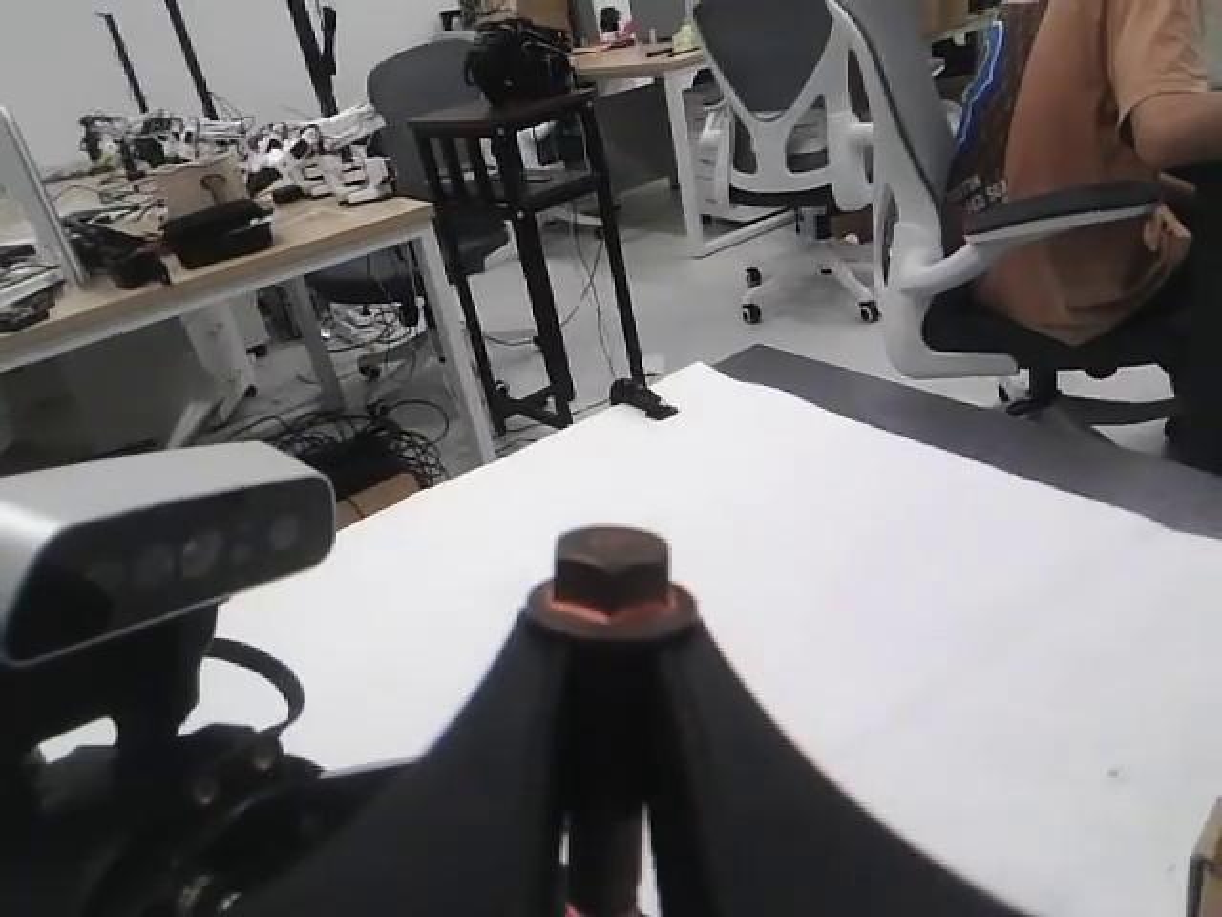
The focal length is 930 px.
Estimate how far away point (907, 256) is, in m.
1.604
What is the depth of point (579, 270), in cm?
347.4
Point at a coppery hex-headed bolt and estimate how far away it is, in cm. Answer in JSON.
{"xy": [613, 568], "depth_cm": 10.6}
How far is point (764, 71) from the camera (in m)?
2.653
